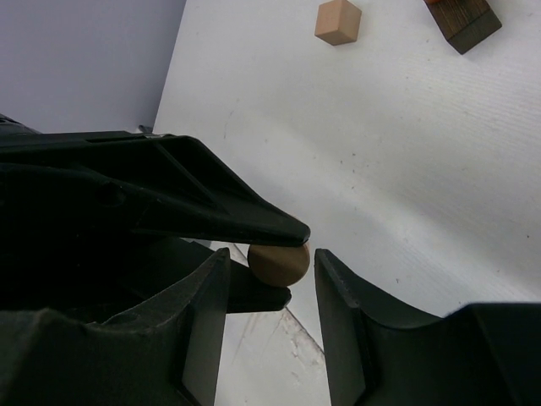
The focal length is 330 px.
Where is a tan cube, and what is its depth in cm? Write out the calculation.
Position in the image: (339, 17)
Opposite edges: (317, 19), (358, 26)
Span in the image = √((358 − 317)² + (26 − 19)²) = 42 px
Actual span ≈ 4.0 cm
Depth = focal length × actual span / span in the image = 330 × 4.0 / 42 = 31.4 cm
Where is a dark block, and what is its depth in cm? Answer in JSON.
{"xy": [467, 21], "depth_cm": 21.8}
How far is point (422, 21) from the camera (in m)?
0.265
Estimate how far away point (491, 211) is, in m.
0.229
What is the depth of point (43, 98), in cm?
59.4
